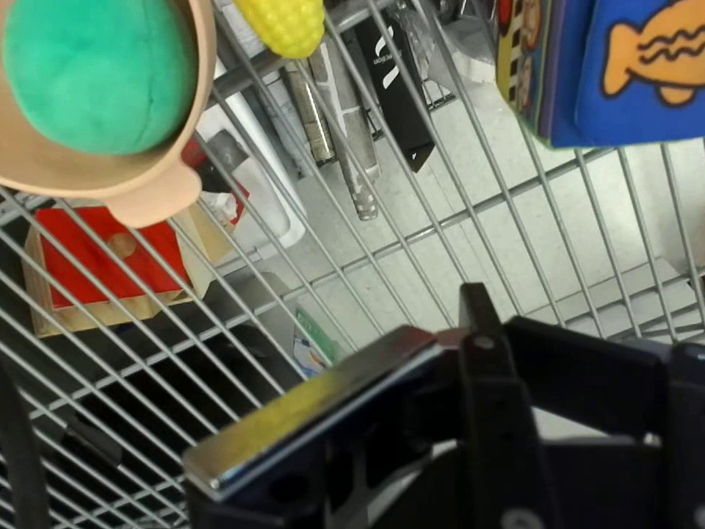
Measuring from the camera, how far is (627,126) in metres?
0.18

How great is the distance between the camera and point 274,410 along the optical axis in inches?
4.04

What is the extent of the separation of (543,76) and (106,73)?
0.14 metres

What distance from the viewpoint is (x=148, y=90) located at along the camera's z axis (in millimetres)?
190

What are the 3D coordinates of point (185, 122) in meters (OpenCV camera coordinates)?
(-0.063, -0.054, 0.212)

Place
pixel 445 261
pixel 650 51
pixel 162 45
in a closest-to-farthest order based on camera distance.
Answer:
pixel 650 51 → pixel 162 45 → pixel 445 261

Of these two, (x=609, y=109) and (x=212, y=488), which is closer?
(x=212, y=488)

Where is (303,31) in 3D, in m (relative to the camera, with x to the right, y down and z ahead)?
(-0.019, -0.091, 0.213)

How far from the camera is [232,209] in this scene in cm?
64.7

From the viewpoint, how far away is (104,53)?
0.18 metres

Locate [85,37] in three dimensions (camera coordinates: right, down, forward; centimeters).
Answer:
(-8.5, -7.3, 18.0)

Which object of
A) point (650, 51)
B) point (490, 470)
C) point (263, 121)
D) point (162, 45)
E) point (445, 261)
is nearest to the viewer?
point (490, 470)

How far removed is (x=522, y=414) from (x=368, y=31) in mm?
658

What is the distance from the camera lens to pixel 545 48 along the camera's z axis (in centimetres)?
17.5

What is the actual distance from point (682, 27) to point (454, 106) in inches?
28.83

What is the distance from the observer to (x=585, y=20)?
0.16m

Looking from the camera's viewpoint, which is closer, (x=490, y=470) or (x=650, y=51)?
(x=490, y=470)

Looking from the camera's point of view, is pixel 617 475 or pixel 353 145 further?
pixel 353 145

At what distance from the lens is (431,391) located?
0.10 metres

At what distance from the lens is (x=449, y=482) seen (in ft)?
0.25

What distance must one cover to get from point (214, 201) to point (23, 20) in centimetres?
44.7

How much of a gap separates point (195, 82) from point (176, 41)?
0.051 ft

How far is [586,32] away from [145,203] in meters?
0.17
